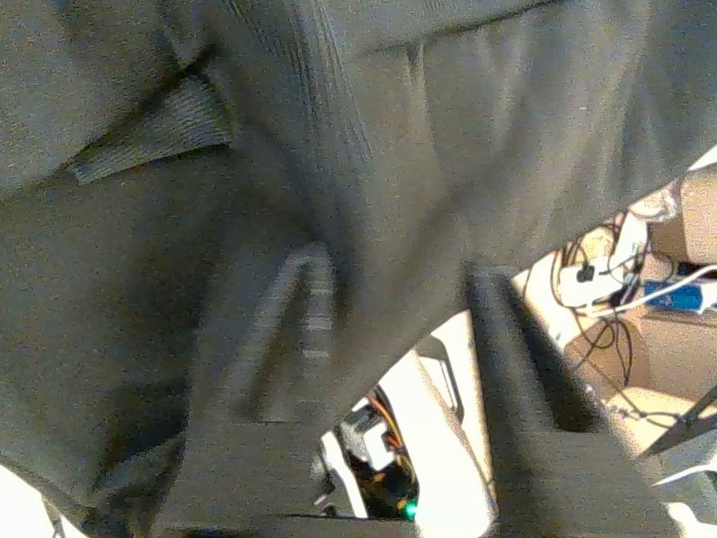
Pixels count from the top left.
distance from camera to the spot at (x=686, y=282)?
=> 1.270m
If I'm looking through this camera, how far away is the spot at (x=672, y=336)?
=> 1.259m
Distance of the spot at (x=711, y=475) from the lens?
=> 0.297m
